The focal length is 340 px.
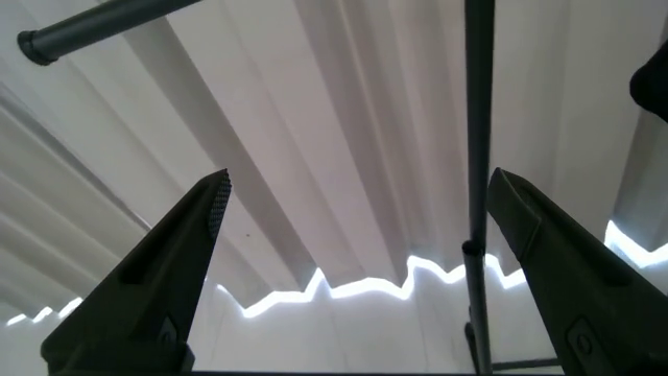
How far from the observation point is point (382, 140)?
0.874 meters

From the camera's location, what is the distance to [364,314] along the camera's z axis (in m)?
1.154

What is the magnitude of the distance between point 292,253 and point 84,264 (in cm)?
90.9

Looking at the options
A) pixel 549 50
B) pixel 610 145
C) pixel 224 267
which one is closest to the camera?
pixel 549 50

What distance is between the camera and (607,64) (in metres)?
0.687

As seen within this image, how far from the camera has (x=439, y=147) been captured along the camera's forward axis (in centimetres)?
87.3

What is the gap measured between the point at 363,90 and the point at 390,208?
1.304 feet

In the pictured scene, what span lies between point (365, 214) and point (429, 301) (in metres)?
0.382

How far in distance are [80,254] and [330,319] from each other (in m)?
1.028

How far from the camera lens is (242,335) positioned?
125.0 cm

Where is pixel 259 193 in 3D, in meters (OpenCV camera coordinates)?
(-0.211, 0.013, 1.016)

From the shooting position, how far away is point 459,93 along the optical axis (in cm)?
76.3

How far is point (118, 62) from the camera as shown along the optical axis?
734mm

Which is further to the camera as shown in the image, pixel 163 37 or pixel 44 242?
pixel 44 242

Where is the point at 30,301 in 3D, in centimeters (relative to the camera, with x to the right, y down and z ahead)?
(-140.7, 52.8, 158.7)

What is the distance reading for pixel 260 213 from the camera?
1.069m

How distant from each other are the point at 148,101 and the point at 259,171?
1.057 feet

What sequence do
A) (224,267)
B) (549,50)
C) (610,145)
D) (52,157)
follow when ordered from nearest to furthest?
(549,50) < (610,145) < (52,157) < (224,267)

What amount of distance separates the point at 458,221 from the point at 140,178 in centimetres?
97.1

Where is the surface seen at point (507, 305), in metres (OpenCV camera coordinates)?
(0.551, 0.359, 1.039)

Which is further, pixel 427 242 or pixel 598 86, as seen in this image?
pixel 427 242

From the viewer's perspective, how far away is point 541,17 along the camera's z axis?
2.070 ft

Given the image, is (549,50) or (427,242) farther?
(427,242)
